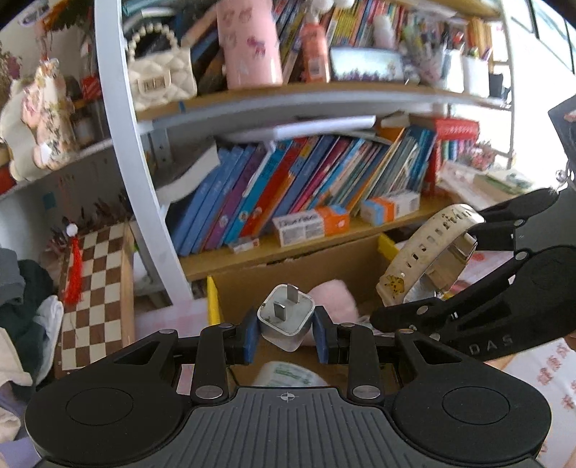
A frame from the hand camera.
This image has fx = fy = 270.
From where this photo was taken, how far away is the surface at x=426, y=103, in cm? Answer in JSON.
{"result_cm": 72.7}
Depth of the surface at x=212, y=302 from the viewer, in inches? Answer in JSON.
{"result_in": 11.2}
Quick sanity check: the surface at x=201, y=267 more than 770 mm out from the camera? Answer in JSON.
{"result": false}
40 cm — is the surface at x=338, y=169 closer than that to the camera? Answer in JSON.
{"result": false}
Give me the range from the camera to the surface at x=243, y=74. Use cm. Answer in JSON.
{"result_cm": 32.7}
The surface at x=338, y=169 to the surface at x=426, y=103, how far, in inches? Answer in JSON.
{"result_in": 20.7}
